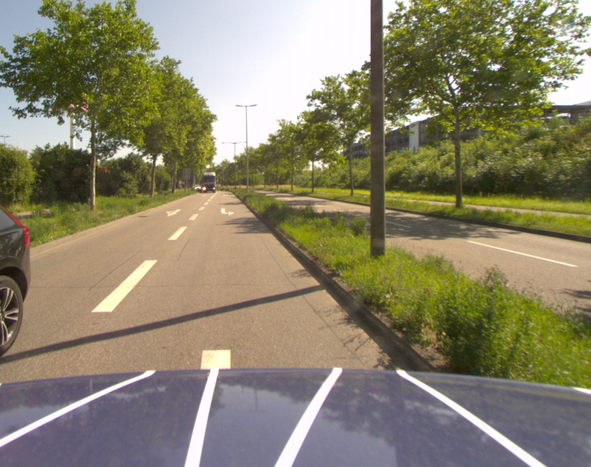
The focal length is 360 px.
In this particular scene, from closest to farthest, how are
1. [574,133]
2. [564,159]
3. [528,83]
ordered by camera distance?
[528,83] → [564,159] → [574,133]

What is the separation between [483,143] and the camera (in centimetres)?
3979

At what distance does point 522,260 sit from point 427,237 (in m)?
3.29

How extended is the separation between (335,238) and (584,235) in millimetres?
7494

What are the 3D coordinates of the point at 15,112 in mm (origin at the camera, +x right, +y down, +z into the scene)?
(-12171, -5149, 13113)

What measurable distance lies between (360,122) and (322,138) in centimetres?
349

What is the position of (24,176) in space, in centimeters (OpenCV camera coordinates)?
(-1570, -312, 1802)

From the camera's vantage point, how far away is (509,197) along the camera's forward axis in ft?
94.7

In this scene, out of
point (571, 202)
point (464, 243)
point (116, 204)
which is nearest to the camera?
point (464, 243)

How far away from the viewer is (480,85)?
17144 millimetres

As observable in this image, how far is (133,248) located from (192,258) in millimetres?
2346

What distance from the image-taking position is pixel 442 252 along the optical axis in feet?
32.7

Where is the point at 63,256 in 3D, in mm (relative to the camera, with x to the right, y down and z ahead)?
(-5766, 632, 8159)

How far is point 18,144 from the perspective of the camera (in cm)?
1873

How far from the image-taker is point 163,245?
9.74m

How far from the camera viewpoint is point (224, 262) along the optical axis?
765cm

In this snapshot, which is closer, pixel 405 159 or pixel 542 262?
pixel 542 262

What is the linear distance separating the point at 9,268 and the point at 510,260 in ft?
31.9

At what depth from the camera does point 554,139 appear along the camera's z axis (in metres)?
34.0

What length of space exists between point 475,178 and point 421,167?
10.2 m

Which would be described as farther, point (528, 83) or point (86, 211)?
point (86, 211)

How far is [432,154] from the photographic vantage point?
5267 centimetres

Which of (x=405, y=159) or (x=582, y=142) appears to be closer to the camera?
(x=582, y=142)
